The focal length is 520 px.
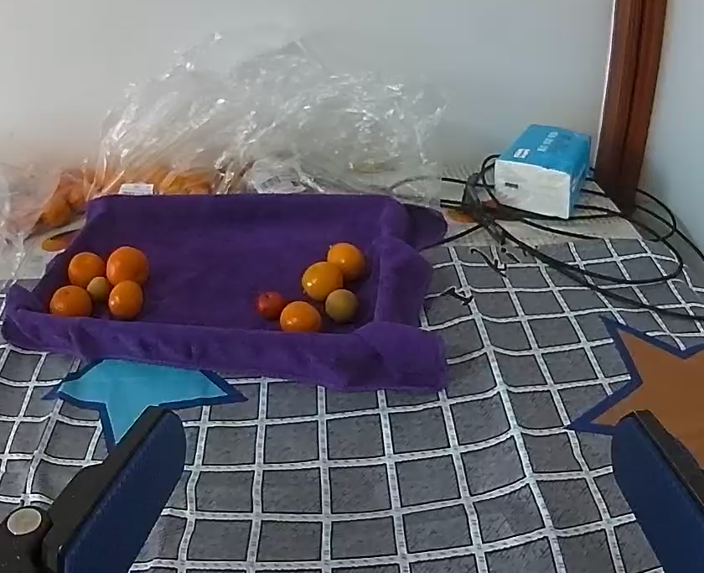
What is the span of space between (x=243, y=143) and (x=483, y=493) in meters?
0.477

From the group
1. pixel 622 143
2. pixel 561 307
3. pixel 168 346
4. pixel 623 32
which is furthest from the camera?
pixel 622 143

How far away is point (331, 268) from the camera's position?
0.437 meters

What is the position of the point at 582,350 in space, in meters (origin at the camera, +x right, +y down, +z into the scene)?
(0.181, 0.052, 0.378)

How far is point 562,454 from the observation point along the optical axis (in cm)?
30.4

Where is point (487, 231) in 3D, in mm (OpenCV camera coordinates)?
(143, -57, 532)

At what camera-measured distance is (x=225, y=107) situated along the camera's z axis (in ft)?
1.937

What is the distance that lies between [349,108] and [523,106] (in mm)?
255

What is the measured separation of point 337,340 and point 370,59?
1.316 ft

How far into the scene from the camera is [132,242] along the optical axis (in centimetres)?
53.2

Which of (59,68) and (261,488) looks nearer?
(261,488)

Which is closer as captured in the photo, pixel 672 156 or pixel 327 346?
pixel 327 346

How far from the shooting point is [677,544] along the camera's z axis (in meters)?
0.070

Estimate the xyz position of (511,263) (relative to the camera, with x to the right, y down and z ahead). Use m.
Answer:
(0.153, -0.022, 0.480)

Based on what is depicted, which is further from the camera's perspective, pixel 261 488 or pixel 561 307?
pixel 561 307

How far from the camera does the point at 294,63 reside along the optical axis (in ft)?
1.910

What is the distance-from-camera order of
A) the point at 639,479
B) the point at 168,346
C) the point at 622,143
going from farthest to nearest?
the point at 622,143 → the point at 168,346 → the point at 639,479

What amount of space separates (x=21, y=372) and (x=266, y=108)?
1.320 feet

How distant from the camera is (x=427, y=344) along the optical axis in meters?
0.348

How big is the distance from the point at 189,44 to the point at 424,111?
1.014 feet

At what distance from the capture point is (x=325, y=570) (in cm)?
26.1

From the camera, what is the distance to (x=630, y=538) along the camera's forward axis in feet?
0.811

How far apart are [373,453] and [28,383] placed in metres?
0.303
